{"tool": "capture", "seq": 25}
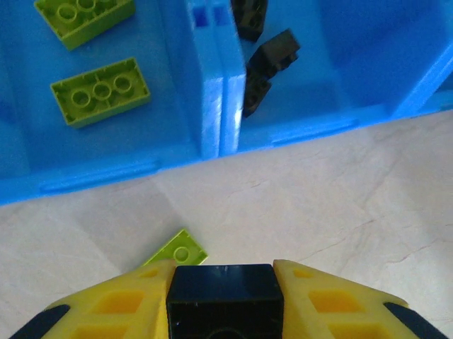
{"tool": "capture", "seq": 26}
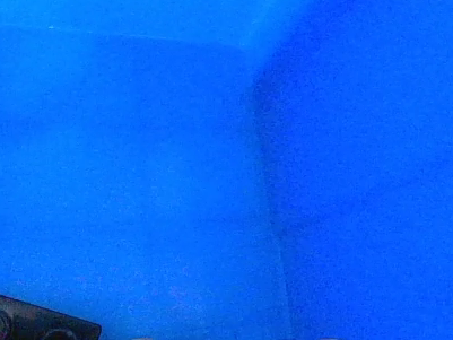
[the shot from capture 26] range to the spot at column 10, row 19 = 5 inches
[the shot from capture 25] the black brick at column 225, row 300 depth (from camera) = 3 inches
